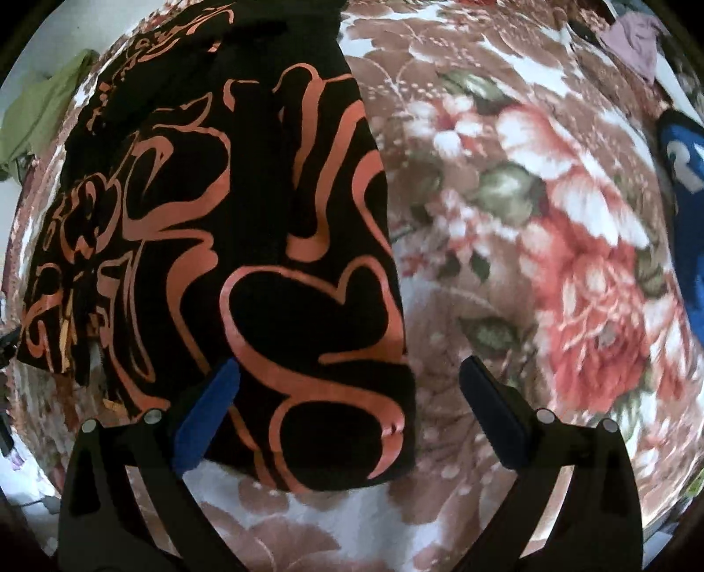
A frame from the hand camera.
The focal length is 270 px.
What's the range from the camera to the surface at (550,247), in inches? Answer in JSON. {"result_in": 5.7}
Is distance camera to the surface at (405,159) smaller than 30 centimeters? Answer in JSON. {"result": true}
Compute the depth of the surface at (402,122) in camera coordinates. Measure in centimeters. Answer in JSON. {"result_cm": 17.5}
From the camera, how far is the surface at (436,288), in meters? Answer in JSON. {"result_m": 0.154}
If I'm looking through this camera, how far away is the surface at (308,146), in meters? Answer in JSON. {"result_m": 0.157}
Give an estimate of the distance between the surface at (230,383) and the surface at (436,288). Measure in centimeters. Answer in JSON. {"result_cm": 12.1}
